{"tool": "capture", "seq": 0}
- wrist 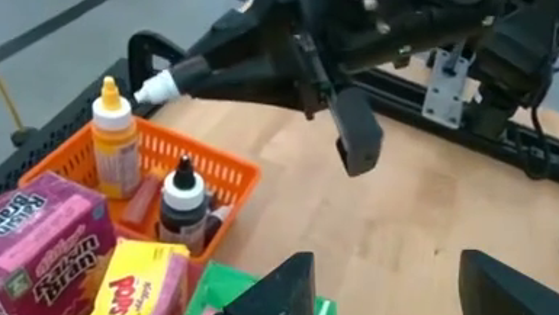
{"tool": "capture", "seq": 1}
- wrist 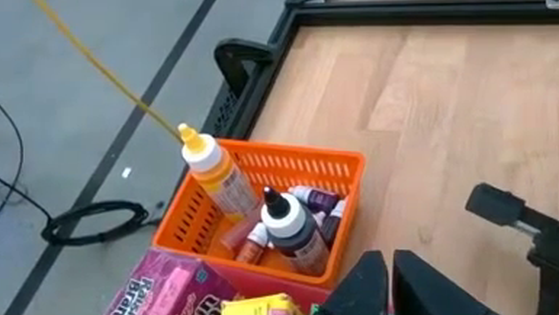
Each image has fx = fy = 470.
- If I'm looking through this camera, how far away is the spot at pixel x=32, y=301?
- Roughly 1.559 m
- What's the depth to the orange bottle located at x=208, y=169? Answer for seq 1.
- Roughly 0.372 m
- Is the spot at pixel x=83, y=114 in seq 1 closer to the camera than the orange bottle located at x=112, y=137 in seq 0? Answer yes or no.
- No
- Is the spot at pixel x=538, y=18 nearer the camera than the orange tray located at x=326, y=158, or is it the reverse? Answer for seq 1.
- The orange tray located at x=326, y=158
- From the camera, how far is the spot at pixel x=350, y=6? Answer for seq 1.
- Roughly 0.549 m
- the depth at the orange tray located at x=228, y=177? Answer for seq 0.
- Roughly 0.428 m
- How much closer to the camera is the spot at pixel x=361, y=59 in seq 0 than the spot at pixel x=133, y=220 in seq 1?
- 1.290 m
